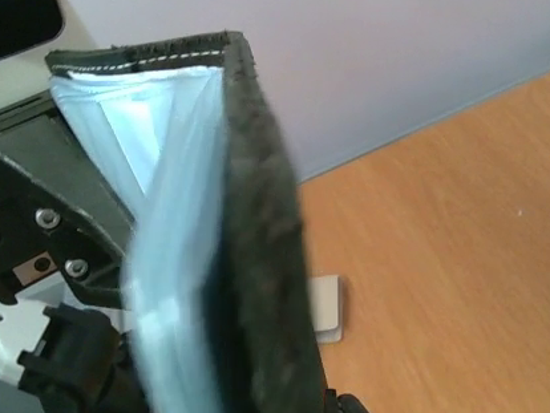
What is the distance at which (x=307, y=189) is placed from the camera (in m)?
0.710

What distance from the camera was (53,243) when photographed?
0.556ft

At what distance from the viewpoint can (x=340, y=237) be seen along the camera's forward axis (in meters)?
0.625

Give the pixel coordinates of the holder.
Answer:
(255,254)

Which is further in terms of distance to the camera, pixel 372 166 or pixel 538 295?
pixel 372 166

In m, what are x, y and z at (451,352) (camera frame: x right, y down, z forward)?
(0.162, 0.135, 0.473)

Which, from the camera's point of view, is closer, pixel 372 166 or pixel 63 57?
pixel 63 57

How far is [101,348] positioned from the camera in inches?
18.24

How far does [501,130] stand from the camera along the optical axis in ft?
2.166

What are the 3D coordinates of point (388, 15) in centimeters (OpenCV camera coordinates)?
(14.6, -24.6, 68.5)

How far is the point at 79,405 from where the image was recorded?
0.445 m

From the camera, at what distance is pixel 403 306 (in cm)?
52.8

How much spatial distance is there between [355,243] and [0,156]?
49.6cm

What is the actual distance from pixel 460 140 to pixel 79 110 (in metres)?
0.617

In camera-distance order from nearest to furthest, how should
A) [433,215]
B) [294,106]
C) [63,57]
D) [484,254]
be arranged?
[63,57], [484,254], [433,215], [294,106]

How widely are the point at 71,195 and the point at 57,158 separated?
0.57 inches

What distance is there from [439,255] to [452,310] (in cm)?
7.1

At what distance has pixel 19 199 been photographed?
0.163 m

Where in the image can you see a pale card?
(322,307)
